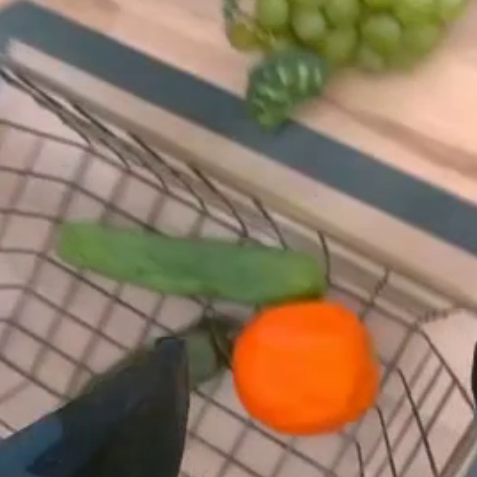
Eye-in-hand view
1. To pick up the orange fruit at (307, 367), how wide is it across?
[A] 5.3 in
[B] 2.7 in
[B] 2.7 in
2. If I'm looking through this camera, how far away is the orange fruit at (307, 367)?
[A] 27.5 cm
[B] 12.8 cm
[A] 27.5 cm
